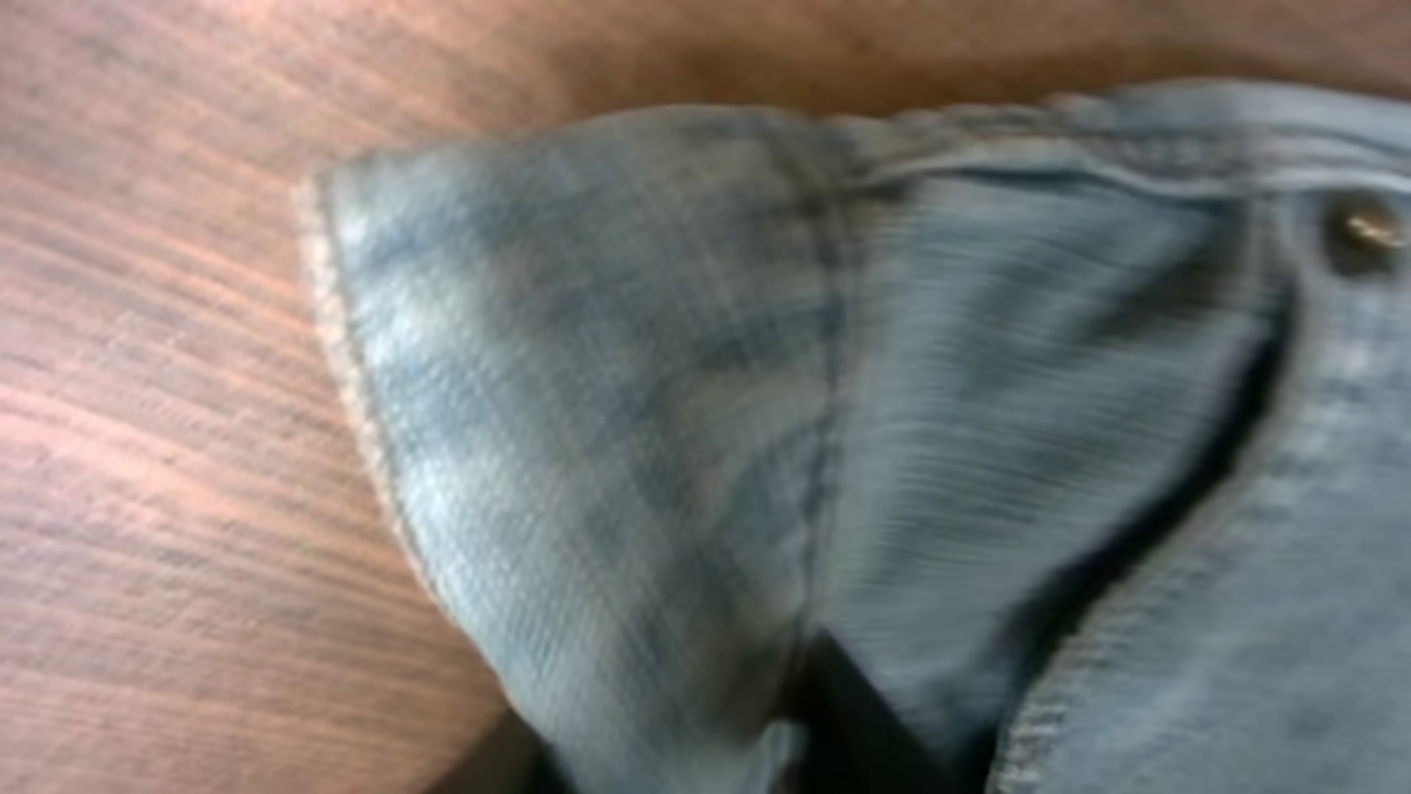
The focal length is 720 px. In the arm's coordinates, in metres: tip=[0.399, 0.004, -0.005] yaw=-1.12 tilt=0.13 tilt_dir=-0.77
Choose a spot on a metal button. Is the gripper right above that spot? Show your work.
Metal button: at (1365, 221)
Spot straight below the gripper: (701, 651)
Error right in the image ≈ 0.087 m
Error up in the image ≈ 0.055 m
Image right, in the arm's axes = (cos(yaw), sin(yaw)) = (cos(-1.12), sin(-1.12)) = (0.436, -0.900)
Image up, in the arm's axes = (-sin(yaw), cos(yaw)) = (0.900, 0.436)
Move = error right * image right + error up * image up = 0.087 * (0.436, -0.900) + 0.055 * (0.900, 0.436) = (0.087, -0.054) m
Goal = tip + move = (0.399, 0.004) + (0.087, -0.054) = (0.486, -0.050) m
Distance to move = sqrt(0.087^2 + (-0.054)^2) = 0.102 m
Lined up (within 0.02 m)? 0.102 >= 0.02, so no
